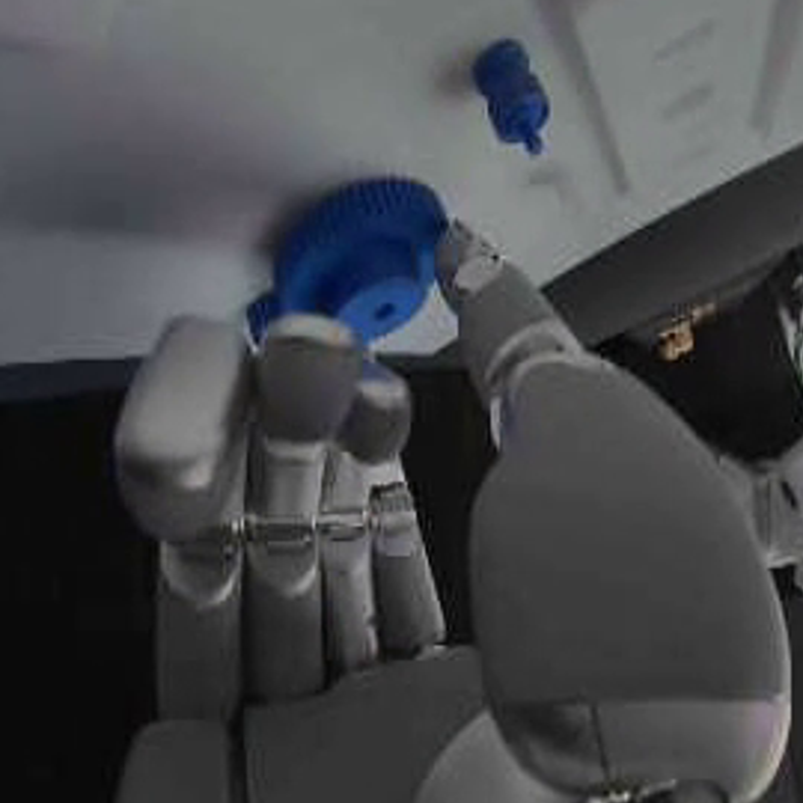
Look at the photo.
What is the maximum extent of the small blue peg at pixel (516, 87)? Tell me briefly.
Around 2.3 centimetres, longest side.

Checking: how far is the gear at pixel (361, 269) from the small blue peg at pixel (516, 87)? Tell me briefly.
Best guess: 6.1 centimetres.

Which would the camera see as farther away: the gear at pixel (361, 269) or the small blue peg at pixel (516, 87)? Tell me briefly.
Probably the gear.

